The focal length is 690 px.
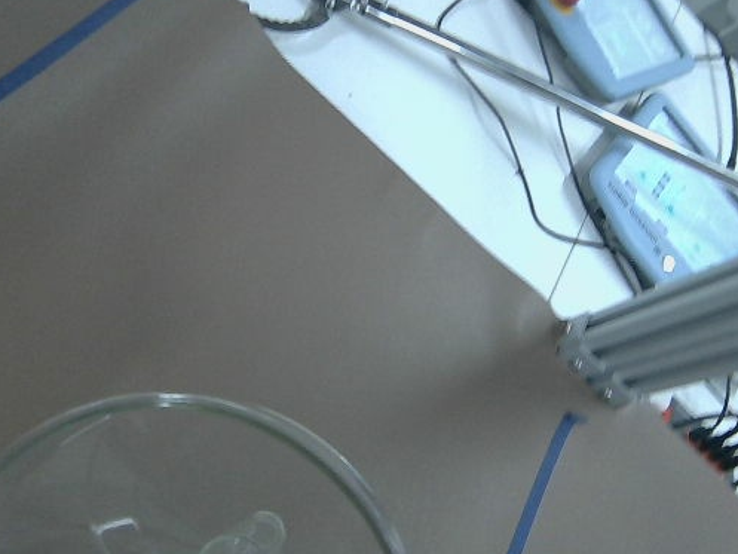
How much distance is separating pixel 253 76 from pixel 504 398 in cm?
26.4

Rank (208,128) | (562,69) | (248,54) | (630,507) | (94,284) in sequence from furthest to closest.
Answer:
(562,69) → (630,507) → (248,54) → (208,128) → (94,284)

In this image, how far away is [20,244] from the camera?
33.9 centimetres

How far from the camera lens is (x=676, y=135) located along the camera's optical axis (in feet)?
2.602

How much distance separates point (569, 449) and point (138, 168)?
1.069ft

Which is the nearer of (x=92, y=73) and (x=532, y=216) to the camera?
(x=92, y=73)

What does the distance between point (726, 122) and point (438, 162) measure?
0.501 m

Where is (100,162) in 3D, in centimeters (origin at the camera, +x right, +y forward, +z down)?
(-14.5, 37.3, -6.2)

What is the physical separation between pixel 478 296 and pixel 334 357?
0.121 m

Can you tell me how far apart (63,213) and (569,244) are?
489 millimetres

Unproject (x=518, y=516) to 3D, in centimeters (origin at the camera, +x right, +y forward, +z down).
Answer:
(9.3, 42.8, 14.8)

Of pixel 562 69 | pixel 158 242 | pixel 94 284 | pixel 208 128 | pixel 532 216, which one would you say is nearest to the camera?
pixel 94 284

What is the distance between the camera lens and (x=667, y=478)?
1.640 ft

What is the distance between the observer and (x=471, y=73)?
0.702 m

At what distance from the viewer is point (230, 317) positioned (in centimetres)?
37.9

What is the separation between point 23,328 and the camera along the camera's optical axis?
32.7 centimetres

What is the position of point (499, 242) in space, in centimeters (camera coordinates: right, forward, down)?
(12.2, 64.4, -3.2)

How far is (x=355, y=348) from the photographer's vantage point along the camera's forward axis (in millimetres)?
410

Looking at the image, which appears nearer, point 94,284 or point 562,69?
point 94,284

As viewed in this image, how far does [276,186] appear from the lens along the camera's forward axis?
0.421 meters

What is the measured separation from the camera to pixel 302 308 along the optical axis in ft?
1.318

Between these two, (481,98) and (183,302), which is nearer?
(183,302)
